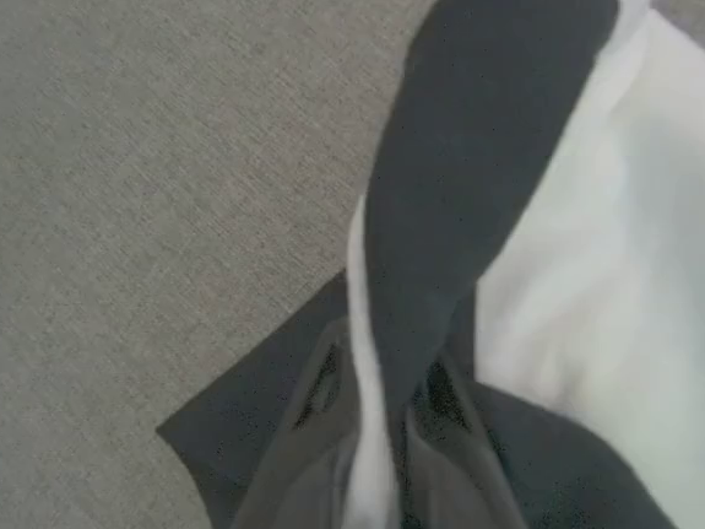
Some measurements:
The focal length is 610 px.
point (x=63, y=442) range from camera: 15.4 centimeters
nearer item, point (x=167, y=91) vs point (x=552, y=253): point (x=552, y=253)
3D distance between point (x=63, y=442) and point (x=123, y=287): 4.3 centimeters
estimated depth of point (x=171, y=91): 18.0 centimeters
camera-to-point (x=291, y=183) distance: 16.1 centimeters
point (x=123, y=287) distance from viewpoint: 16.3 centimeters
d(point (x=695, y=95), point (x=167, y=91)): 14.3 centimeters
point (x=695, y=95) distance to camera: 14.5 centimeters
